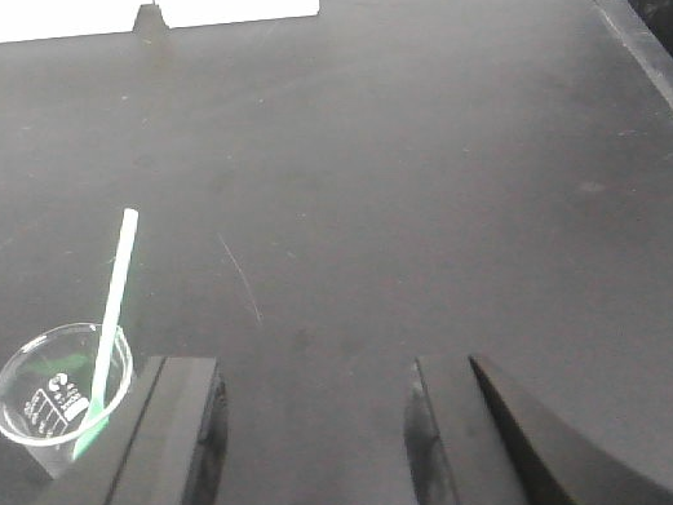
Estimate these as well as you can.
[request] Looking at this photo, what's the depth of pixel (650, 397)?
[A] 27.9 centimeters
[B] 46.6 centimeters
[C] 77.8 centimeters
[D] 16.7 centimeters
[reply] [A]
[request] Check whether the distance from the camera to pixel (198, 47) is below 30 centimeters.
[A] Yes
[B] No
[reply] [B]
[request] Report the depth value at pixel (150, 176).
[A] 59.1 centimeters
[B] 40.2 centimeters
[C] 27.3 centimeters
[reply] [B]
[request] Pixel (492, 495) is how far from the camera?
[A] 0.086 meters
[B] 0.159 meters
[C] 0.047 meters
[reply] [A]
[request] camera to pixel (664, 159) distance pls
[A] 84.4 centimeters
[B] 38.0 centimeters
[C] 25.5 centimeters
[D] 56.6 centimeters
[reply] [B]
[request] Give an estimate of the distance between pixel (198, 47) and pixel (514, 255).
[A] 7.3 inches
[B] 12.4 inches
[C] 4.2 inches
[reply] [B]
